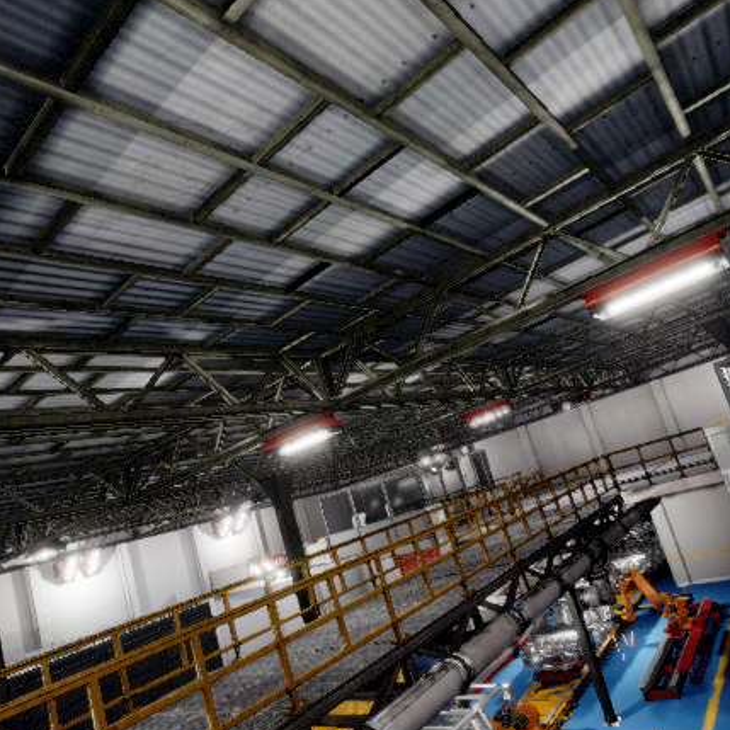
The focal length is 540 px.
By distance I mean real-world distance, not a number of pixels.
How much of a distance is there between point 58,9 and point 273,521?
115 ft

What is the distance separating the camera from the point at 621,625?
16366mm

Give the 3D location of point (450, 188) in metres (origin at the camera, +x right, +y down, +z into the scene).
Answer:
(0.95, -1.90, 5.97)

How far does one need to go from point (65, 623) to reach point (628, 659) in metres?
24.3

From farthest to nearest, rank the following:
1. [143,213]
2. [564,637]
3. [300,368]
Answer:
[564,637] > [300,368] > [143,213]

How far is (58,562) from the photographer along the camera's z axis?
87.3ft

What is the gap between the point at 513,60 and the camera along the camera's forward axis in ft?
14.0

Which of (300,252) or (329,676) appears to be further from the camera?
(329,676)

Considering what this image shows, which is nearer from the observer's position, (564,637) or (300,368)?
(300,368)

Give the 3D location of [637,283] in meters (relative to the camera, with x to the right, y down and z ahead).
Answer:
(3.31, -0.98, 6.34)

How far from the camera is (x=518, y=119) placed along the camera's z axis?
512cm

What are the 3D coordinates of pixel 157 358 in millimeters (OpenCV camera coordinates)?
(-3040, -65, 8526)

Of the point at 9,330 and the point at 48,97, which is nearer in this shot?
the point at 48,97

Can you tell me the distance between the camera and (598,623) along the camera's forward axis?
1596 cm

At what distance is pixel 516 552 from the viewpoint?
11912 millimetres

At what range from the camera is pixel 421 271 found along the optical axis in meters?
7.97

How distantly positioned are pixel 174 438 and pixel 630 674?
13036mm

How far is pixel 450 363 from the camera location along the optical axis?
13748 mm

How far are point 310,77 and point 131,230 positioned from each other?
7.61 ft

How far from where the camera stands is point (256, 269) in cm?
663

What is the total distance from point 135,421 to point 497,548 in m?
9.58

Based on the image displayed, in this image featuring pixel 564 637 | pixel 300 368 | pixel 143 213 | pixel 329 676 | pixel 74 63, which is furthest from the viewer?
pixel 564 637

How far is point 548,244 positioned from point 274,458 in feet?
54.5
